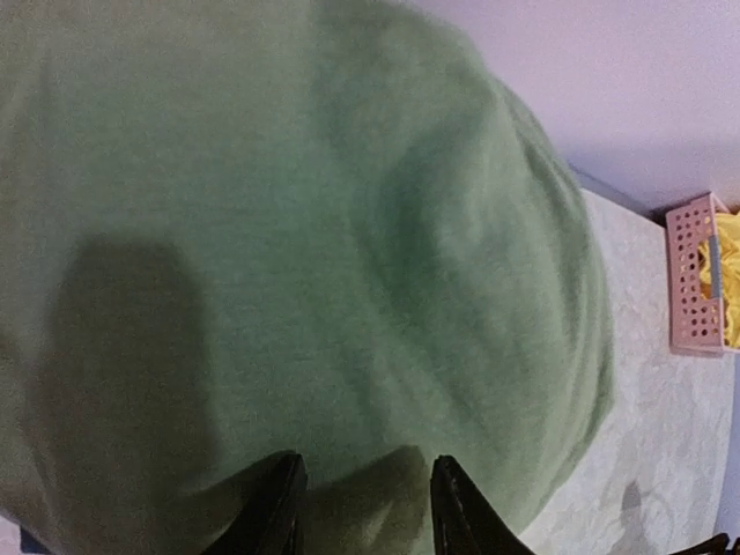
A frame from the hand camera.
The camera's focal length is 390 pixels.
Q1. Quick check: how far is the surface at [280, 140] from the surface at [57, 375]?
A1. 8.9 centimeters.

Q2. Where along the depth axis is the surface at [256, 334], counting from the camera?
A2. 9.6 centimeters.

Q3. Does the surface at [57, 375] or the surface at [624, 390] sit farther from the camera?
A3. The surface at [624, 390].

